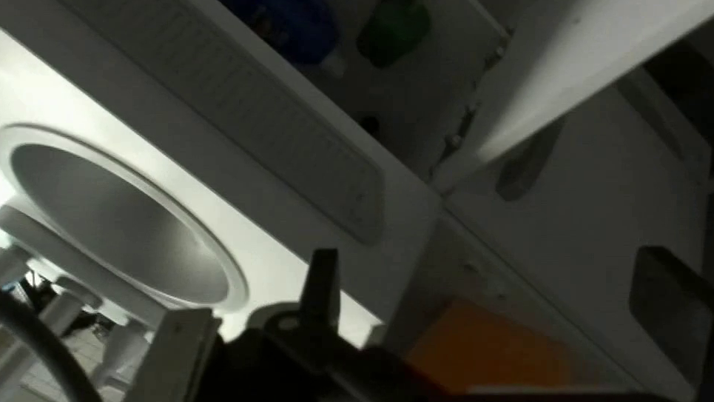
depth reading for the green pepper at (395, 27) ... 427 millimeters
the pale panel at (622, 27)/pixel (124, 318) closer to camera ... The pale panel at (622, 27)
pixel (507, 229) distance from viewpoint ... 339 millimeters
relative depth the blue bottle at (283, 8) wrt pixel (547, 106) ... 197 millimeters
